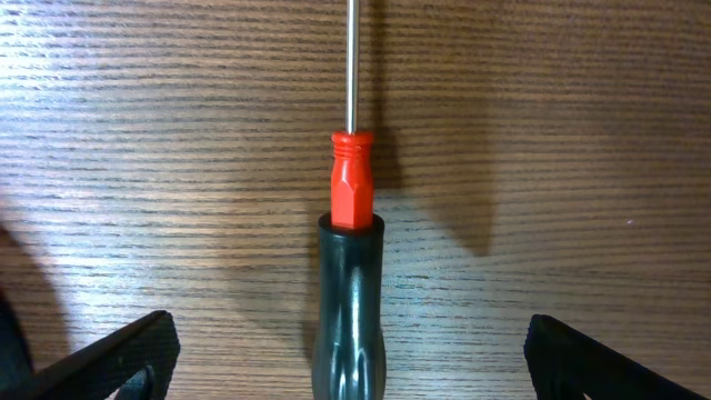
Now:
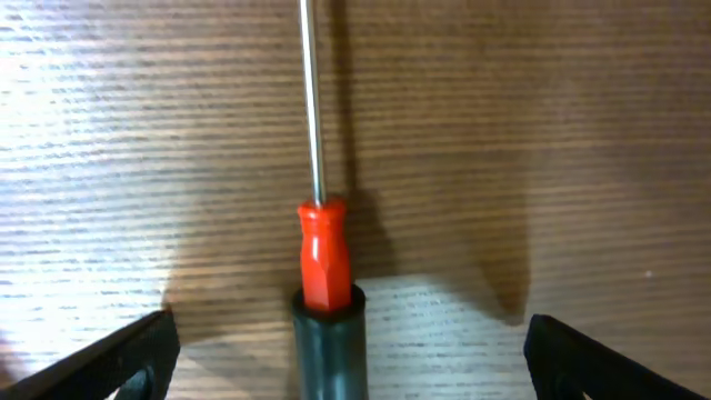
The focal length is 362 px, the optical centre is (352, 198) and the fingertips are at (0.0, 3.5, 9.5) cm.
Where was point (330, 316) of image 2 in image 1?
[355, 233]
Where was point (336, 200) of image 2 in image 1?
[364, 131]
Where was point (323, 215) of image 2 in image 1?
[355, 139]
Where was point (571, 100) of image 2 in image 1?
[575, 56]
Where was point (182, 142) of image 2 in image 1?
[228, 72]
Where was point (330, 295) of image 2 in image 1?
[355, 214]
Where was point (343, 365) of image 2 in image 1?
[362, 279]
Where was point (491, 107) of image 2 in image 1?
[504, 57]
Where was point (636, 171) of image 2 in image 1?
[626, 125]
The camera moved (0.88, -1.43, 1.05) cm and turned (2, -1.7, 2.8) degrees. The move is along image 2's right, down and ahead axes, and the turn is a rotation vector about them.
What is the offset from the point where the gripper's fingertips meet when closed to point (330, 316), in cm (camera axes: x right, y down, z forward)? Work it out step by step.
In image 1: (355, 233)
Lens distortion: small
With the camera's turn undone = (355, 233) rotated by (-2, 1.7, -2.8) degrees = (368, 245)
Disparity in y = 245 - 316 = -71 px
Pixels from centre = 245 - 198 = 47 px
Depth = (focal length * move down - pixels from centre * move ahead) / disparity = (362 * (-1.43) - 47 * 1.05) / (-71) = (-517.66 - 49.35) / (-71) = -567.01 / (-71) = 8.0 cm
Right of the camera = (x - centre x) * depth / focal length = (330 - 352) * 8.0 / 362 = -0.5 cm
Down from the camera = (y - centre y) * depth / focal length = (316 - 198) * 8.0 / 362 = 2.6 cm
Offset = (right, down, depth) - fingertips = (-0.5, 2.6, 8.0) - (0.0, 3.5, 9.5) = (-0.5, -0.9, -1.5) cm
Between the fingers? maybe
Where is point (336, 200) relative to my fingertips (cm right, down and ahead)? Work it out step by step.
In image 1: (364, 131)
Lens distortion: small
With the camera's turn undone = (364, 131) rotated by (-2, 1.7, -2.8) degrees = (372, 143)
Disparity in y = 143 - 200 = -57 px
Pixels from centre = 143 - 198 = -55 px
Depth = (focal length * move down - pixels from centre * move ahead) / disparity = (362 * (-1.43) - (-55) * 1.05) / (-57) = (-517.66 - (-57.75)) / (-57) = -459.91 / (-57) = 8.1 cm
Right of the camera = (x - centre x) * depth / focal length = (336 - 352) * 8.1 / 362 = -0.4 cm
Down from the camera = (y - centre y) * depth / focal length = (200 - 198) * 8.1 / 362 = 0.0 cm
Offset = (right, down, depth) - fingertips = (-0.4, 0.0, 8.1) - (0.0, 3.5, 9.5) = (-0.4, -3.5, -1.4) cm
Between the fingers? no
